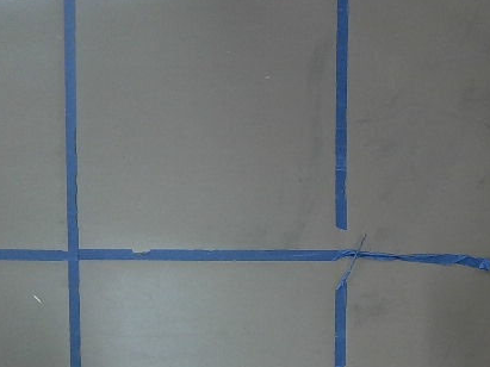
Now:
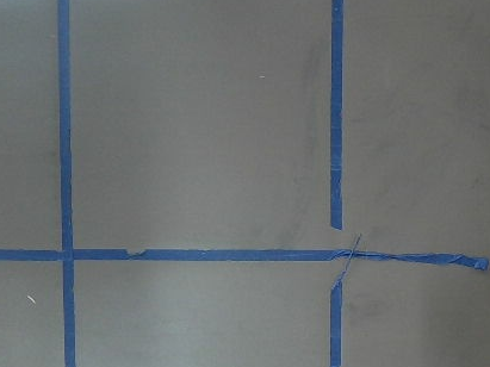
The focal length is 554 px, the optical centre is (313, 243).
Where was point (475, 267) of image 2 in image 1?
[479, 267]
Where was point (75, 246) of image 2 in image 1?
[81, 245]
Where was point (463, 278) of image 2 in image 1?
[467, 278]
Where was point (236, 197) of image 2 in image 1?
[241, 197]
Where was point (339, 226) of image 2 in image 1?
[344, 227]
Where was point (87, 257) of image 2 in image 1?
[93, 257]
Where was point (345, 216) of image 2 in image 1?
[349, 216]
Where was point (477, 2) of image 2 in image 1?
[482, 3]
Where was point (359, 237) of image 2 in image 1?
[364, 237]
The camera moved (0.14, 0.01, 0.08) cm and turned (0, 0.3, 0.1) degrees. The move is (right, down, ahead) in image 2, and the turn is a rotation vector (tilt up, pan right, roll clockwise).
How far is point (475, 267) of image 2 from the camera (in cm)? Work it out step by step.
Match in image 1: (479, 267)
Lens distortion: small
Corrected for the turn = (479, 267) rotated by (0, -0.3, -0.1) degrees = (476, 267)
Disparity in x = 476 − 475 = 1 px, too small to triangulate
Depth by eye ≈ 49.7 cm
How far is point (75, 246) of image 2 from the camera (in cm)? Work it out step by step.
Match in image 1: (81, 245)
Lens distortion: small
Corrected for the turn = (81, 245) rotated by (0, -0.3, -0.1) degrees = (78, 245)
Disparity in x = 78 − 75 = 3 px, too small to triangulate
Depth by eye ≈ 50.5 cm
